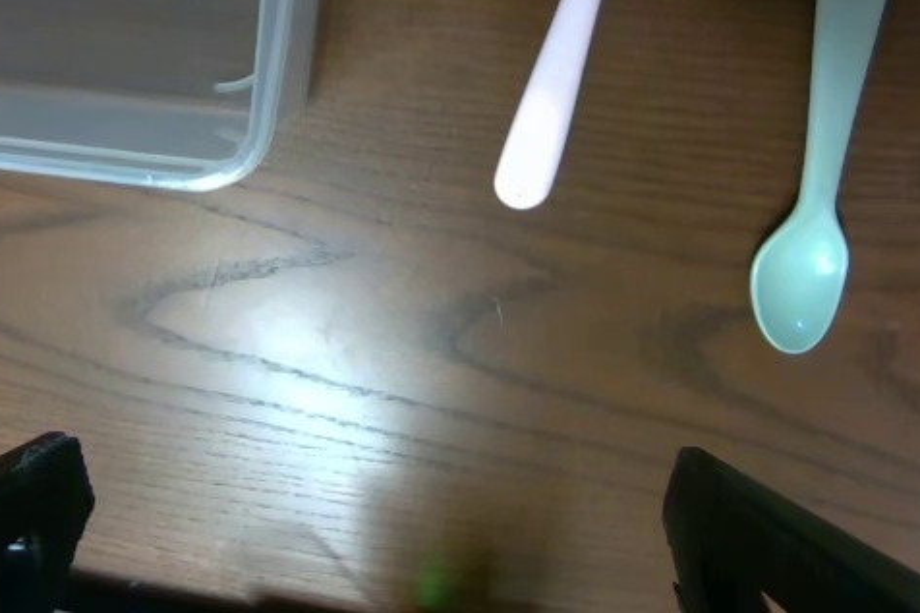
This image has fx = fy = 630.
Q: From the camera's view, which way, left or right, would the gripper need to slide to meet the spoon @ (810, 275)?
A: right
Q: If the fork @ (551, 101) is dragged toward the spoon @ (810, 275), which side of the fork @ (551, 101) leads, left or right?
A: right
